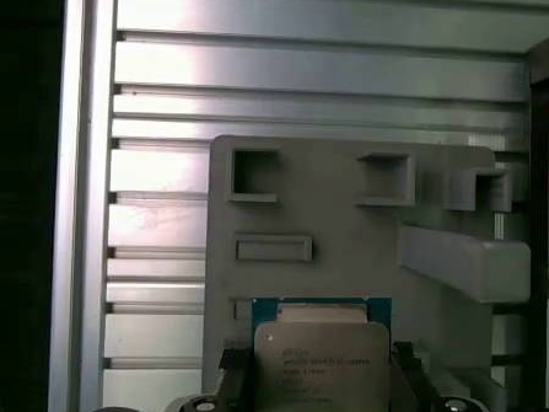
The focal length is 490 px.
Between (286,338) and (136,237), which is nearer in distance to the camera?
(286,338)

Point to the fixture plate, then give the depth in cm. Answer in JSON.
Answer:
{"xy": [318, 209], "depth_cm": 36.3}

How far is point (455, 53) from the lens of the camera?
1.230 feet

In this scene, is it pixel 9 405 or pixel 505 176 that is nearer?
pixel 505 176

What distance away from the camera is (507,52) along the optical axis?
375mm

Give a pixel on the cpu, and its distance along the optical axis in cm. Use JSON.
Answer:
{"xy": [319, 388], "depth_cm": 15.4}

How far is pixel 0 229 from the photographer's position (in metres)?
1.171

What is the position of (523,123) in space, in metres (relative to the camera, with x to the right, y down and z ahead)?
(0.199, -0.066, 0.377)

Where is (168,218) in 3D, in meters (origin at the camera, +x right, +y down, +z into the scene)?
(-0.078, 0.009, 0.364)

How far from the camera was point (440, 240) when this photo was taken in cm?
28.5

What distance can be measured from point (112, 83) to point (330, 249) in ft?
0.667

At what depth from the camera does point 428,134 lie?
0.373 metres

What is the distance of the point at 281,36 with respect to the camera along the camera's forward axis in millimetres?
364

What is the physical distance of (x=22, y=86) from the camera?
1156mm

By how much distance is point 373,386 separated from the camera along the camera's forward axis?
0.154 m

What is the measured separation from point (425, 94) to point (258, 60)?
13.2cm

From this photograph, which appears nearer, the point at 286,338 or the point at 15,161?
the point at 286,338

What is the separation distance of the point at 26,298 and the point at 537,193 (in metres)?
1.155

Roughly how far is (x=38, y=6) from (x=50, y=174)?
1.311ft
